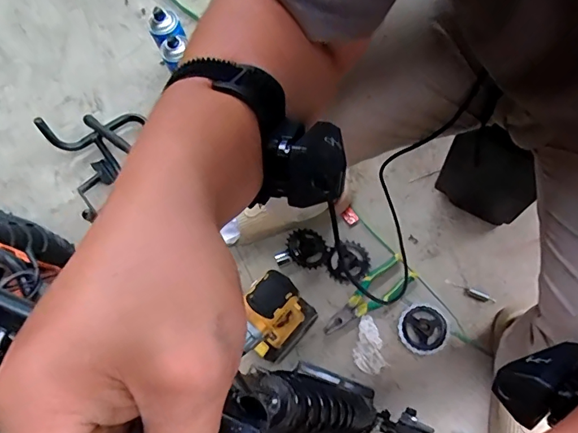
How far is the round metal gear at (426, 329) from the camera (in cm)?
80.8
